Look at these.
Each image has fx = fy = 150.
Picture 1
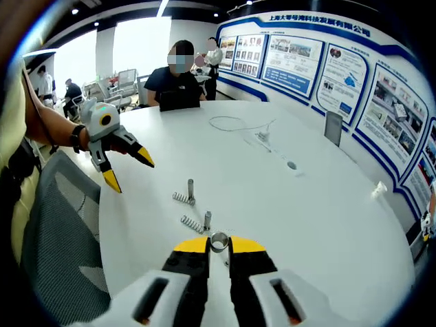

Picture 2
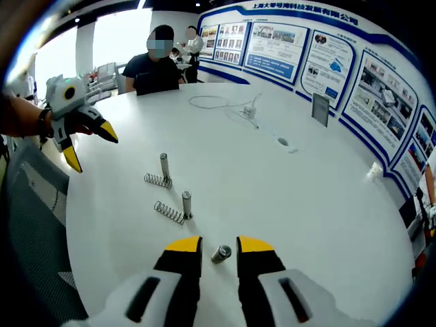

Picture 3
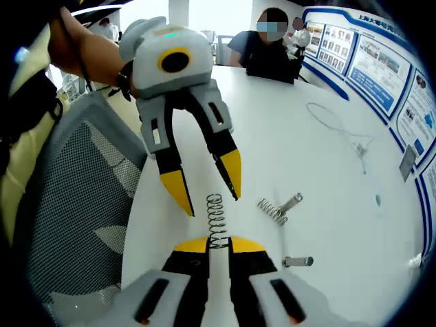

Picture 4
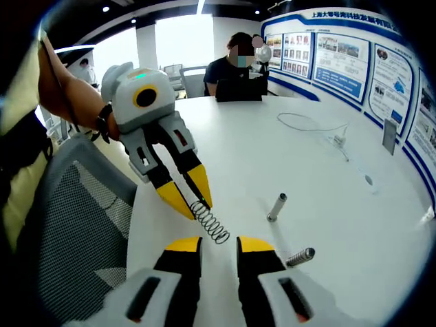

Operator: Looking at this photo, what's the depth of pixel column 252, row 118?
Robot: 19.2 inches.
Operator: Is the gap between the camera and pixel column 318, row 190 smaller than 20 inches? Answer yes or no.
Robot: Yes.
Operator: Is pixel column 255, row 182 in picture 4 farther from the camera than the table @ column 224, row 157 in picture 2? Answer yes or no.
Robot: No.
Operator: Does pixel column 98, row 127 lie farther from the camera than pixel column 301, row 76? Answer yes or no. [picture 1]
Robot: No.
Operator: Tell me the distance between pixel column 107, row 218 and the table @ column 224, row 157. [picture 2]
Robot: 10.6 inches.
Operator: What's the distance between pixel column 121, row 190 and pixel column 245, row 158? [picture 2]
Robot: 10.7 inches.
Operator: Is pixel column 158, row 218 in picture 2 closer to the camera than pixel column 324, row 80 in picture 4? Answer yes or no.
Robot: Yes.
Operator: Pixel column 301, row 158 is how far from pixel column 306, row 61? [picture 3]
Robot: 166.3 inches.
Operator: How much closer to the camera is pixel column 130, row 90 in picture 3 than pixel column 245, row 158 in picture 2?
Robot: 6.9 inches.
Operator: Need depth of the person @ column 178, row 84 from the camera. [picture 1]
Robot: 37.1 inches.
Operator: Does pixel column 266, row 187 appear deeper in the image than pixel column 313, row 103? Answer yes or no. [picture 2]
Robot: No.
